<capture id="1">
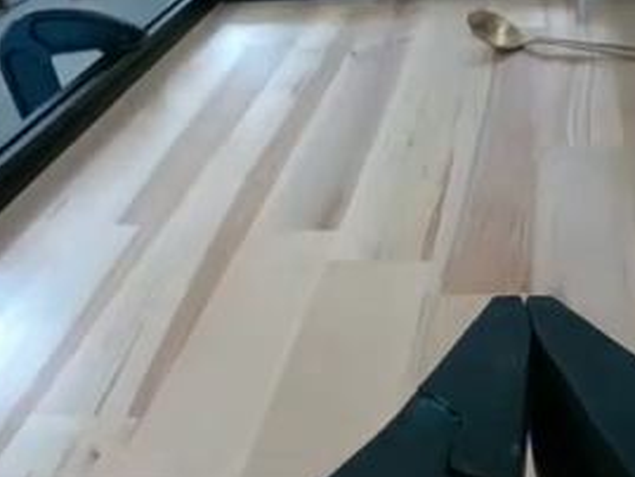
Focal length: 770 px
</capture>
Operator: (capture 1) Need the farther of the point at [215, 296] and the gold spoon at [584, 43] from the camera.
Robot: the gold spoon at [584, 43]
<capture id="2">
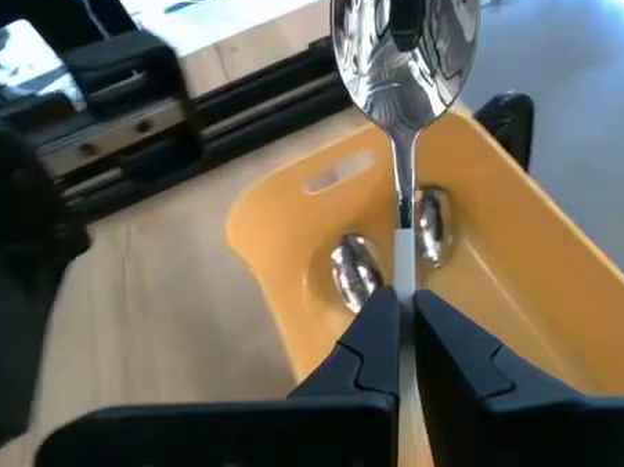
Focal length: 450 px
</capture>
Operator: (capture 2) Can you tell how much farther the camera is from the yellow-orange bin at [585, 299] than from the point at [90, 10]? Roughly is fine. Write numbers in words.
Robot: twenty-eight millimetres
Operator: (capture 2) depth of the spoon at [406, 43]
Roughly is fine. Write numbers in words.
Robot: one hundred two millimetres
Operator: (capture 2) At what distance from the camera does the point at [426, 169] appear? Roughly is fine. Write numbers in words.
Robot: two hundred fifty-eight millimetres
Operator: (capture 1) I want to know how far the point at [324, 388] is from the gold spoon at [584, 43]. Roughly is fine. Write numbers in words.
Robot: three hundred twenty-five millimetres
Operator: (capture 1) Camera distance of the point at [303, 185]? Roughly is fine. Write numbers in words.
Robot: four hundred millimetres
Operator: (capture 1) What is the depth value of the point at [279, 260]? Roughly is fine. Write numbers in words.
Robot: three hundred forty-nine millimetres
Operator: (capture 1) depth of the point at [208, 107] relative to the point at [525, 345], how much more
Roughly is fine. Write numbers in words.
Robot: four hundred thirteen millimetres
